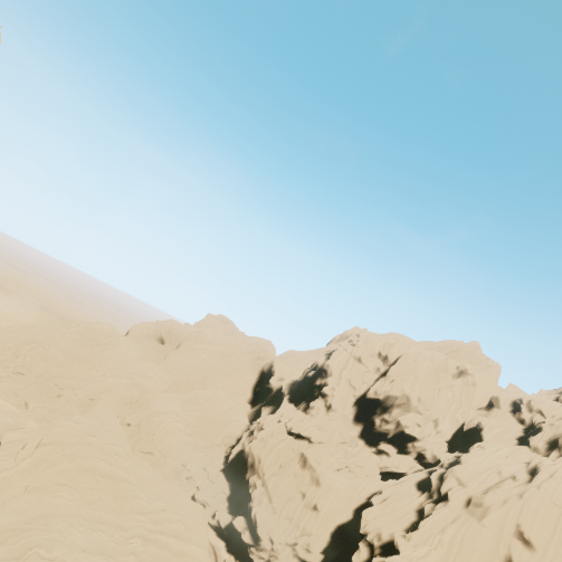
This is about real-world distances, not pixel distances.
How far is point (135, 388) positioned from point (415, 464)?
50.8m

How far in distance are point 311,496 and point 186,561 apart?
19.3m

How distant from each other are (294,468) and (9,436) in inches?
1392

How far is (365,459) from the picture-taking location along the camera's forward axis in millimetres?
61218

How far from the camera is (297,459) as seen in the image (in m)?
55.3

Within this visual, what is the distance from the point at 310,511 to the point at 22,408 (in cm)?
4973

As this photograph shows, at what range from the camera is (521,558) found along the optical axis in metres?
33.7

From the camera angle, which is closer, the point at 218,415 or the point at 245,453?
the point at 245,453

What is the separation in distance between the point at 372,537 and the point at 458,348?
143 feet

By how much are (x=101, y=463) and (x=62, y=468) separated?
3461mm

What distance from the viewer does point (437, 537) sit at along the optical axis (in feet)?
122

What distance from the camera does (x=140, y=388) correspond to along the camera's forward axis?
70922 mm

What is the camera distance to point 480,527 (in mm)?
36146

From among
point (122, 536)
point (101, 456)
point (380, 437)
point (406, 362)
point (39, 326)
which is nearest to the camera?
point (122, 536)

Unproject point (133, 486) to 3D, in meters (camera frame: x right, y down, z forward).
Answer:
(-14.95, 21.06, 40.27)

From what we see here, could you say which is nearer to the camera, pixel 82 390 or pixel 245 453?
pixel 245 453

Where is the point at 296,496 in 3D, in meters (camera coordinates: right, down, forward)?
(2.60, 30.42, 53.59)

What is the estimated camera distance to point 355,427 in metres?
61.2

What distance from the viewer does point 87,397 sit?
222ft

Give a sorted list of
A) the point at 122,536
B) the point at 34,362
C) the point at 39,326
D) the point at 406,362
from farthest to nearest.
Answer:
the point at 39,326, the point at 34,362, the point at 406,362, the point at 122,536

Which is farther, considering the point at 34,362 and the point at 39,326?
the point at 39,326

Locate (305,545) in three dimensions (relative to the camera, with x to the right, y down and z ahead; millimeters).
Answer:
(3538, 33967, 49128)

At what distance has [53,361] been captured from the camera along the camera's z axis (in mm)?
69019
